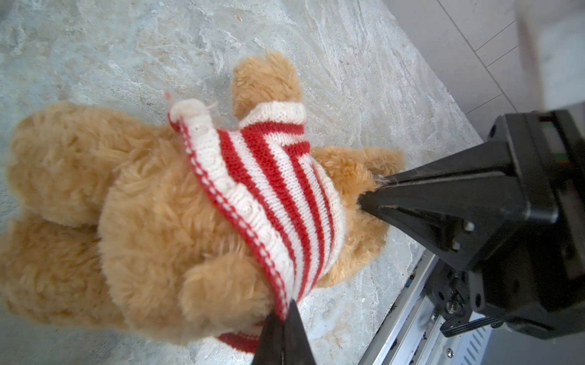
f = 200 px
Operator: How far does the camera sit from the spot at pixel (413,292)?
A: 0.270 m
B: 0.959 m
C: 0.143 m
D: 0.509 m
Robot: A
Operator: The spot at pixel (212,83) or the spot at pixel (375,106), farther from camera?
A: the spot at pixel (212,83)
B: the spot at pixel (375,106)
Robot: B
Operator: Tell me the distance between the camera and the spot at pixel (129,85).
A: 0.114 m
B: 0.390 m
C: 0.211 m
D: 0.721 m
Robot: C
Operator: What depth does the camera see the spot at pixel (396,336) at?
A: 2.391 m
B: 0.531 m
C: 1.126 m
D: 0.250 m
Robot: D
Operator: How far away from the viewer does the spot at pixel (483,265) sit?
A: 0.119 m
B: 0.058 m
C: 0.083 m
D: 0.040 m
Robot: A
Operator: Depth estimate for the spot at pixel (247,249), please.
A: 0.178 m
B: 0.120 m
C: 0.054 m
D: 0.080 m
Robot: D
Operator: Now find how far the spot at pixel (212,83) is from the spot at pixel (483,265).
A: 0.171 m
B: 0.288 m
Robot: B
Operator: distance from the spot at pixel (413,292) to the spot at pixel (396,336)?
A: 0.100 m
B: 0.058 m
Robot: B
